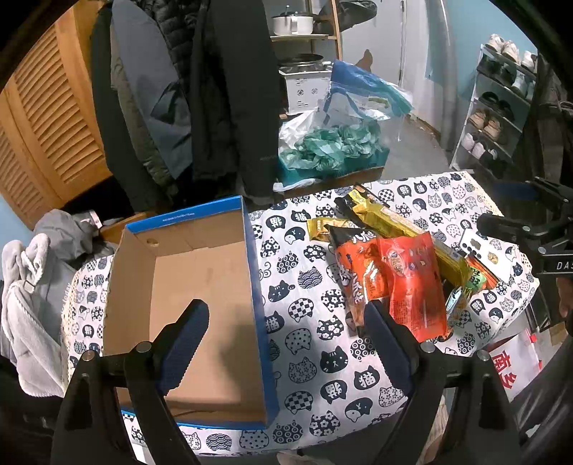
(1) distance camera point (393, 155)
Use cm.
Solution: Approx. 115.1 centimeters
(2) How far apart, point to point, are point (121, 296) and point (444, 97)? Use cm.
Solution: Approx. 187.3 centimeters
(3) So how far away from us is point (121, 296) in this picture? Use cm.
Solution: Approx. 26.8 centimeters
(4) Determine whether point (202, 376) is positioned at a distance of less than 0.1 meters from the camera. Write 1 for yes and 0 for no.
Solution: 0
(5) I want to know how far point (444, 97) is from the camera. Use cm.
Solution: Approx. 95.9 centimeters
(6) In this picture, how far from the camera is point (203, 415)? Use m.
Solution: Approx. 0.219 meters
